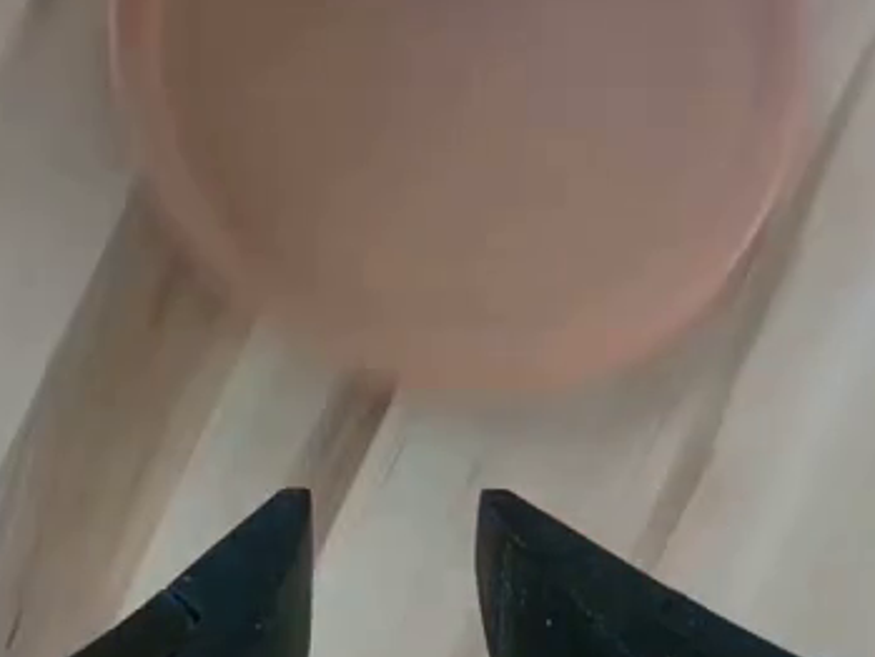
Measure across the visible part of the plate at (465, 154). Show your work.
Physical span ≈ 19.8 cm
Edges: (139, 159), (801, 159)
Span in the image = 801 - 139 = 662 px
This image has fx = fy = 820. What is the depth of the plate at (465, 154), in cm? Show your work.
Depth = focal length × physical span / span in the image = 820 × 19.8 / 662 = 24.5 cm
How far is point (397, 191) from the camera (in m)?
0.226
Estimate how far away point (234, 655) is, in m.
0.063
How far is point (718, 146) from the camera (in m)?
0.243
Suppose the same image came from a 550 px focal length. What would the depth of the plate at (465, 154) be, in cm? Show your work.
Depth = focal length × physical span / span in the image = 550 × 19.8 / 662 = 16.5 cm
